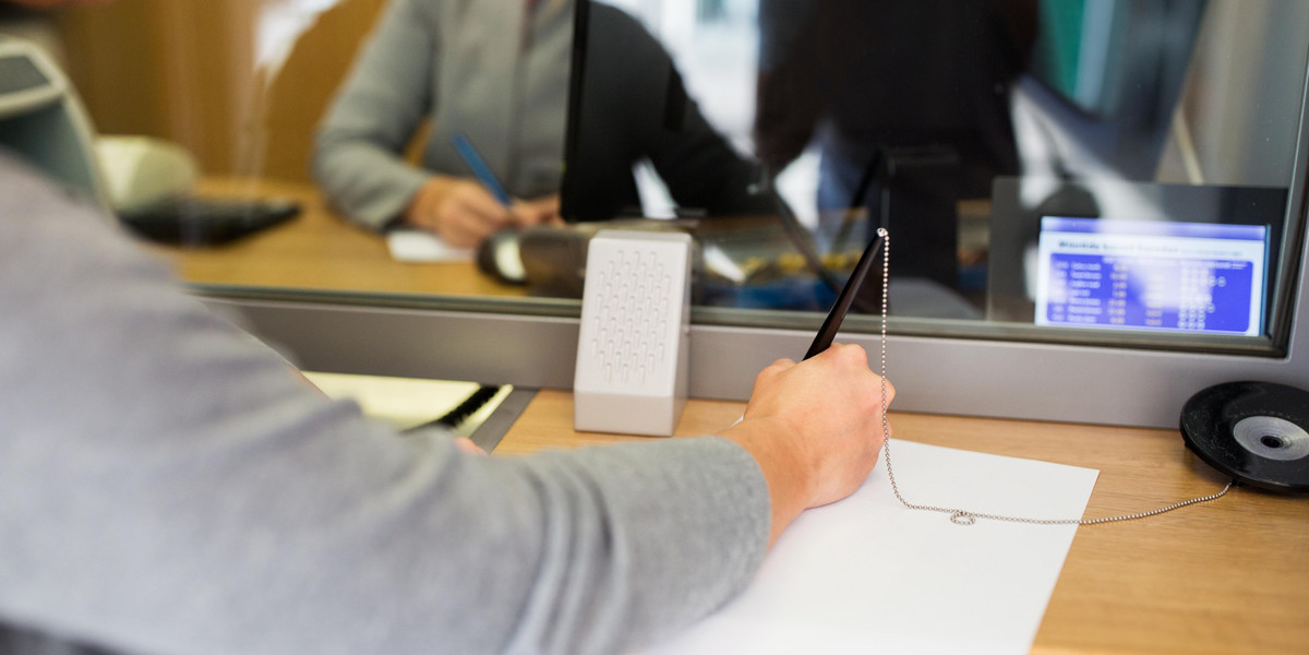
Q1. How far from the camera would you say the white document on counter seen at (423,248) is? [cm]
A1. Around 134.8 centimetres.

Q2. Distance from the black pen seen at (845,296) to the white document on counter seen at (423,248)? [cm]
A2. About 63.1 centimetres, straight-line.

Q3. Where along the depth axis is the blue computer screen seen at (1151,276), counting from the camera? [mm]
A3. 951 millimetres or so.

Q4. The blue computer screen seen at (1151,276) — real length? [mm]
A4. Roughly 173 millimetres at its longest.

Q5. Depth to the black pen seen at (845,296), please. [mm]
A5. 851 millimetres from the camera.

